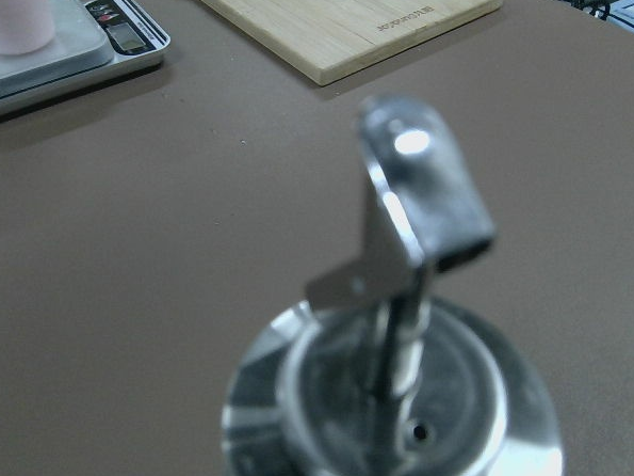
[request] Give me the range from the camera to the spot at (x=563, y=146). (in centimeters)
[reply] approximately 36.9 centimeters
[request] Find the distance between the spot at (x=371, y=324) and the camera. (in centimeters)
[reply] approximately 12.2 centimeters
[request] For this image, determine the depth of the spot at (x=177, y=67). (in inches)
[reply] approximately 18.4 inches
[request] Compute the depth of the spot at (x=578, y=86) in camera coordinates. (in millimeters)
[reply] approximately 420 millimeters
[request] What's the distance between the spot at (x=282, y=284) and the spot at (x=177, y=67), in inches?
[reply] approximately 11.0 inches
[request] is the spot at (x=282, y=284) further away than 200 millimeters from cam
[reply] yep
